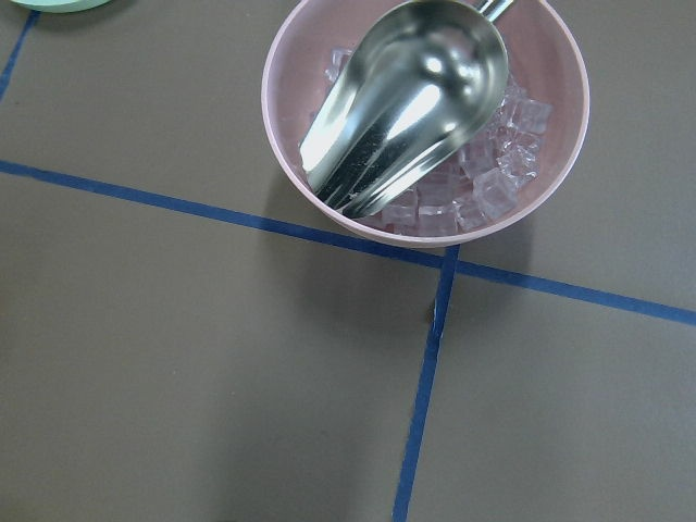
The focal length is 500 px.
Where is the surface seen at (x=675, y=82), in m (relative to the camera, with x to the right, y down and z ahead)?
(0.265, -0.144, 0.406)

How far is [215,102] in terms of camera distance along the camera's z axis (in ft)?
1.365

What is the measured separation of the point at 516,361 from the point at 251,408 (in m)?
0.191

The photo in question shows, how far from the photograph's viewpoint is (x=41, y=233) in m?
0.395

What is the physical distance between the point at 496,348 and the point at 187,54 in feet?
1.139

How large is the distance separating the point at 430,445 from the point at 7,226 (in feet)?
1.198

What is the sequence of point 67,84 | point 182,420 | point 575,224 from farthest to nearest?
point 67,84 → point 575,224 → point 182,420

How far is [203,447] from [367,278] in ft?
0.546

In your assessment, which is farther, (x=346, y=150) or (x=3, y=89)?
(x=3, y=89)

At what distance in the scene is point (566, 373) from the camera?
35.6 cm

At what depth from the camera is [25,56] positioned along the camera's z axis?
0.434 meters

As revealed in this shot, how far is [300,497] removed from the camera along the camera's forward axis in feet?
1.127

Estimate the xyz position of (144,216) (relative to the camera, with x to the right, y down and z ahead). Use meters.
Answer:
(-0.161, -0.033, 0.395)

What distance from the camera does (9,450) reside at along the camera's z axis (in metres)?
0.357

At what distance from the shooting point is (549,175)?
31.5 cm

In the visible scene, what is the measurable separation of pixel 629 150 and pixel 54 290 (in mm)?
457

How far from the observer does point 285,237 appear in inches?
15.24

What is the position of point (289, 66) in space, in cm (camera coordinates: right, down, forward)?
(-4.0, -12.9, 33.6)

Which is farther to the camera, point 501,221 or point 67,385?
point 67,385

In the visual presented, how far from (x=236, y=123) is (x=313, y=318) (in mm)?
173

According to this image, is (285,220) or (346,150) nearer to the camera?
(346,150)

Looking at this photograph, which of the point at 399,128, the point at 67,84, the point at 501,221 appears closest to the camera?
the point at 501,221

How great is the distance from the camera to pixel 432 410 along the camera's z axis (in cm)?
35.3
